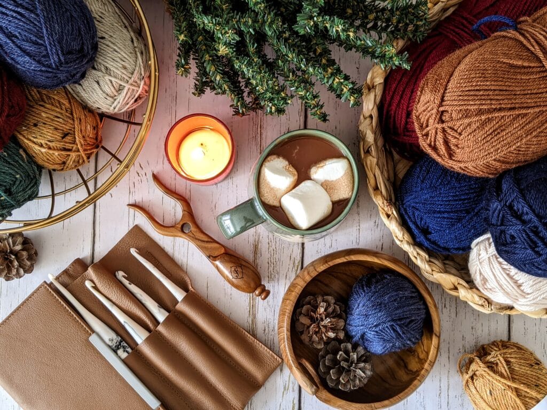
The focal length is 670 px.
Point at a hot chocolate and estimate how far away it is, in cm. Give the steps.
Position in the image: (303, 166)
Edge pixels: (259, 180), (351, 172)
Apparent span = √((351 - 259)² + (180 - 172)²) = 92 px
True span ≈ 8.1 cm
Depth = focal length × true span / apparent span = 670 × 8.1 / 92 = 59.0 cm
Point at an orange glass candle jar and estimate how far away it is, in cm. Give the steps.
Position in the image: (201, 149)
Edge pixels: (177, 120), (224, 178)
Apparent span = √((224 - 177)² + (178 - 120)²) = 75 px
True span ≈ 6.9 cm
Depth = focal length × true span / apparent span = 670 × 6.9 / 75 = 61.6 cm
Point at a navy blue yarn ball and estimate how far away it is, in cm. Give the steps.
Position in the image: (442, 206)
Edge pixels: (410, 167), (471, 242)
Apparent span = √((471 - 410)² + (242 - 167)²) = 97 px
True span ≈ 8.0 cm
Depth = focal length × true span / apparent span = 670 × 8.0 / 97 = 55.3 cm
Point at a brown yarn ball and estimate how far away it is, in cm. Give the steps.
Position in the image: (58, 130)
Edge pixels: (25, 87), (88, 159)
Apparent span = √((88 - 25)² + (159 - 87)²) = 96 px
True span ≈ 7.9 cm
Depth = focal length × true span / apparent span = 670 × 7.9 / 96 = 55.1 cm
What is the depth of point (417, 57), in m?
0.56
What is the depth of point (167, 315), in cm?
62.5
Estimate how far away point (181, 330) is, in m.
0.62
